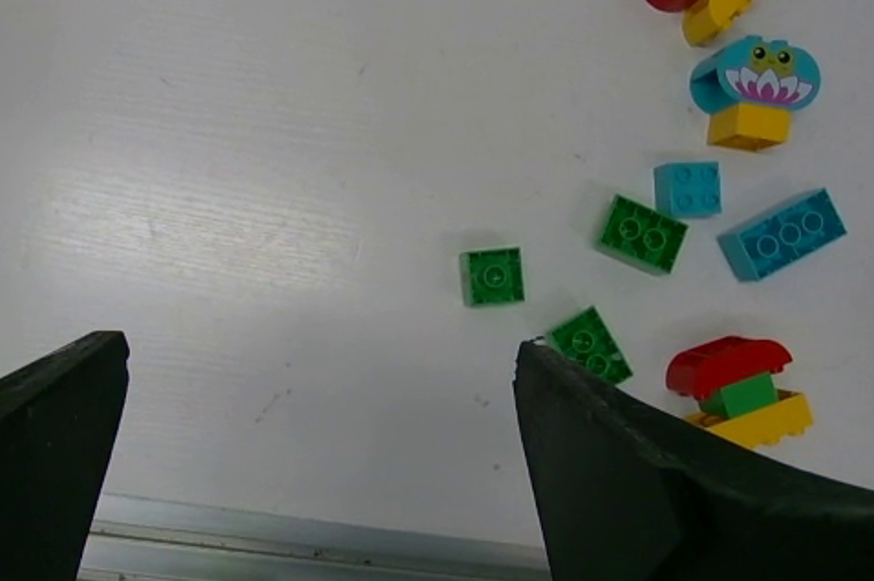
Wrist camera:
**Does the left side of the frame lie nearer to the red lego at (714, 366) than the right side does?**
no

**Once the photo is flipped top to bottom, which side of the frame holds the red lego at (714, 366), right or left?**
right

**A horizontal line sweeps down the photo from the top edge. Which of the green brick at (644, 238) or the red lego at (714, 366) does it touch first?**
the green brick

**If a conveyor moved the green brick at (644, 238) sideways until it reached the gripper, would it carry the green brick at (644, 238) left or right in the camera image?**
left

**Hit the green brick at (644, 238) from its right side, as seen in the image: would it move toward the picture's middle?**
yes

